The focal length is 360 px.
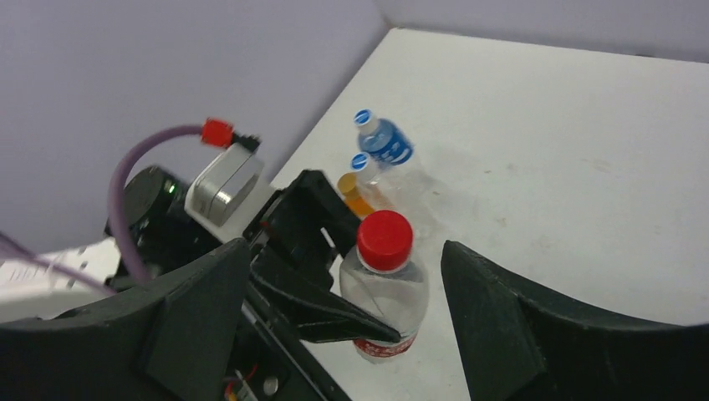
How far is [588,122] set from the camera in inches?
22.18

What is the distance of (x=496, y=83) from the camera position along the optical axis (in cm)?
68.9

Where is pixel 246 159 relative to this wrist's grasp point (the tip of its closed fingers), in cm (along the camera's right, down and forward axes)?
(-6.6, -4.5, 8.7)

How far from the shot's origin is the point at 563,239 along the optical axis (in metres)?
0.50

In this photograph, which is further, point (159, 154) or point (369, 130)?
point (159, 154)

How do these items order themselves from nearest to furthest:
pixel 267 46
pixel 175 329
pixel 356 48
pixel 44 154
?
1. pixel 175 329
2. pixel 44 154
3. pixel 267 46
4. pixel 356 48

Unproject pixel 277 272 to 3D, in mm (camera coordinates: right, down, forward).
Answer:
(-50, 49, 245)

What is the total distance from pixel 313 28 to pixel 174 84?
0.33 m

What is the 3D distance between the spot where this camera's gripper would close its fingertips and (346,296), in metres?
0.12

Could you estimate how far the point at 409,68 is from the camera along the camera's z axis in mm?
835

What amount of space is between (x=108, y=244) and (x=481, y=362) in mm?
383

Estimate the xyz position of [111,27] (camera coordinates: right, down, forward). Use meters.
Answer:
(-0.389, -0.279, 0.580)

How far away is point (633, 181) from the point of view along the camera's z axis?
1.619 ft

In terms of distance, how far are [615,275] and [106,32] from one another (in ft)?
2.71

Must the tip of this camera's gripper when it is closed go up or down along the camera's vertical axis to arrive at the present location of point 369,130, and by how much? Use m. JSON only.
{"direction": "up", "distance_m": 0.116}

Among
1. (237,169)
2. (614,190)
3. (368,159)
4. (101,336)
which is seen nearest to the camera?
(101,336)

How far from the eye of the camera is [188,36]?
2.163 feet

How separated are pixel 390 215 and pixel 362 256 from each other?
31 millimetres

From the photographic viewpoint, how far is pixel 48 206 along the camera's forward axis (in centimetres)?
62.2

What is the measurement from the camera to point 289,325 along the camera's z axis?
278 mm

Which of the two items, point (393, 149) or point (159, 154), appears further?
point (159, 154)

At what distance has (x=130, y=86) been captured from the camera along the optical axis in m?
0.63

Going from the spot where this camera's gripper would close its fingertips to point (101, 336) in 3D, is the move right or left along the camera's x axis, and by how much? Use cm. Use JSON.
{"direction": "left", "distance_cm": 3.9}

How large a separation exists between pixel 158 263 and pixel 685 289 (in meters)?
0.56

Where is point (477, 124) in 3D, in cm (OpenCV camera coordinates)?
(23.2, -13.8, 66.7)

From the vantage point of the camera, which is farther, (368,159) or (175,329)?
(368,159)

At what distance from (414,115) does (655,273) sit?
0.48 m
